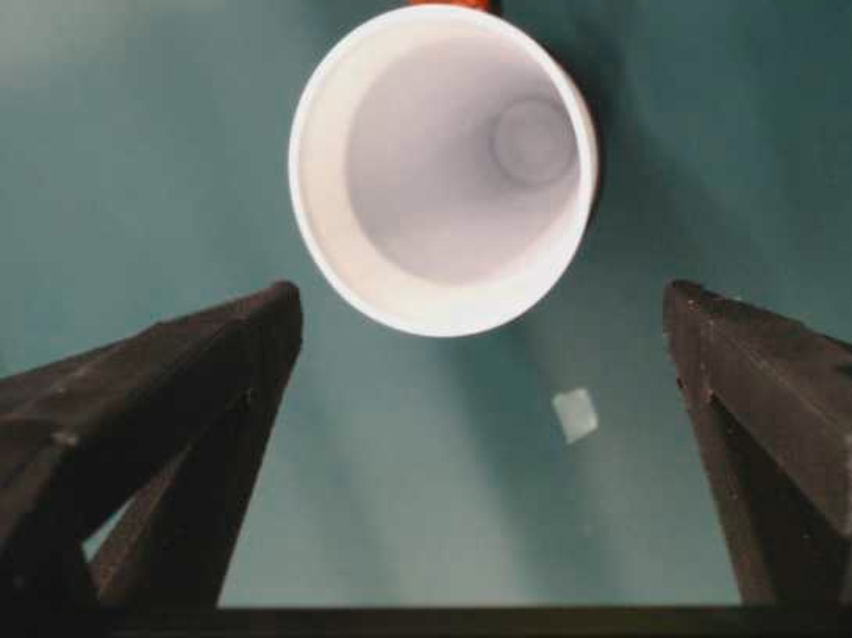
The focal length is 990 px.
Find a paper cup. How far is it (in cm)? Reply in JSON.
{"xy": [446, 169], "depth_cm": 29.9}
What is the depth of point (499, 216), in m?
0.30
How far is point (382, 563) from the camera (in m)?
0.36
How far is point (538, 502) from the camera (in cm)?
34.7
